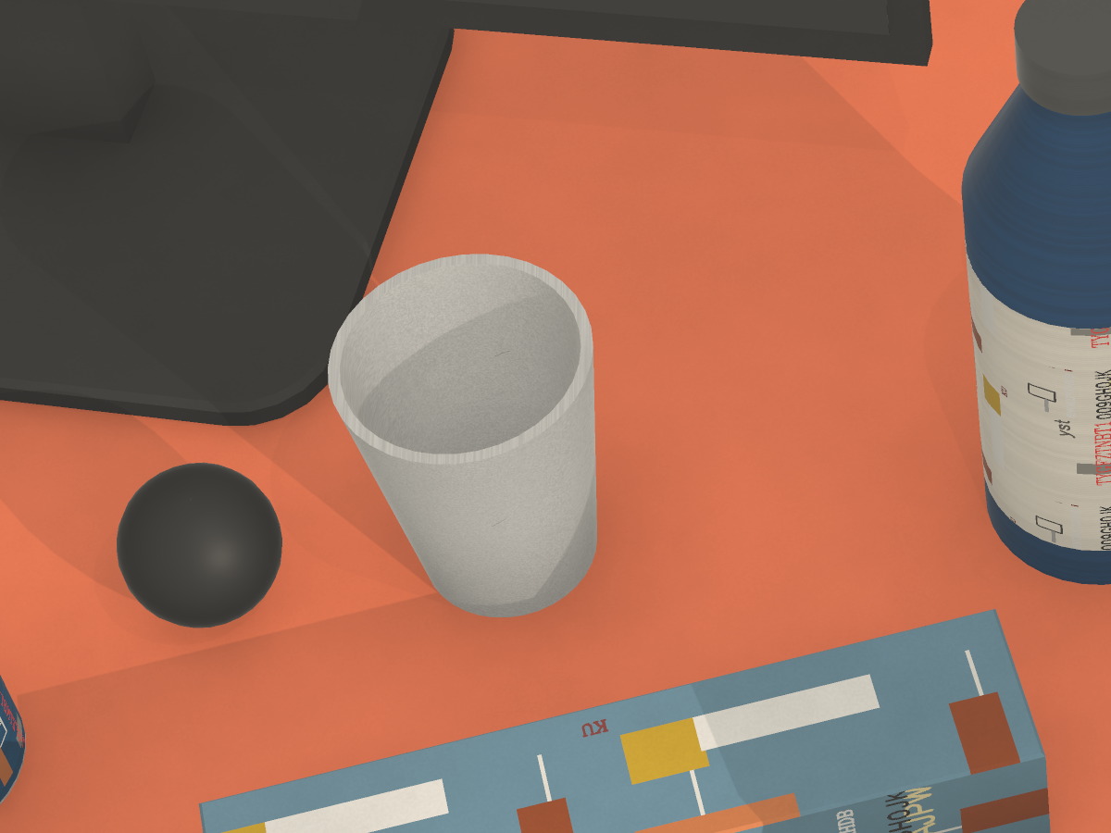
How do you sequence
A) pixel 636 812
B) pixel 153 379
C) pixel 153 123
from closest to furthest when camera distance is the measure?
pixel 636 812
pixel 153 379
pixel 153 123

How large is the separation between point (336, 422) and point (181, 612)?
85 millimetres

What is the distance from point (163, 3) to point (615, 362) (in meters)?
0.156

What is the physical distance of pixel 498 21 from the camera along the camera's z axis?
0.896 metres

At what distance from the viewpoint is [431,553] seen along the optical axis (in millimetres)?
862

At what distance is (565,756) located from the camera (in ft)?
2.650

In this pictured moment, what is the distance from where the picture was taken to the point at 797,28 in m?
0.870

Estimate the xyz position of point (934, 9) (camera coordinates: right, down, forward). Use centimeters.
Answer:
(11.0, -11.8, 99.3)

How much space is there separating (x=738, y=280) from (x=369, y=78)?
0.436 feet

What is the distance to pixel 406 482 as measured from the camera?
82.9 cm

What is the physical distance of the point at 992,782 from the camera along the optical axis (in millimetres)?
794

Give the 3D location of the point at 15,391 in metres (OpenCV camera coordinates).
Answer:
(-0.150, -0.007, 0.945)

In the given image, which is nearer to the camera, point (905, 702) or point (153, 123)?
point (905, 702)

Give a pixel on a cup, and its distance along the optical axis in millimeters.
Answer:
(472, 391), 884 millimeters

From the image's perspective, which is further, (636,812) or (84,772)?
(84,772)

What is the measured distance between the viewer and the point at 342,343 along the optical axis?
33.17 inches

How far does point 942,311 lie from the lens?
36.35 inches

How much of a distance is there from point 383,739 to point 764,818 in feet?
0.392
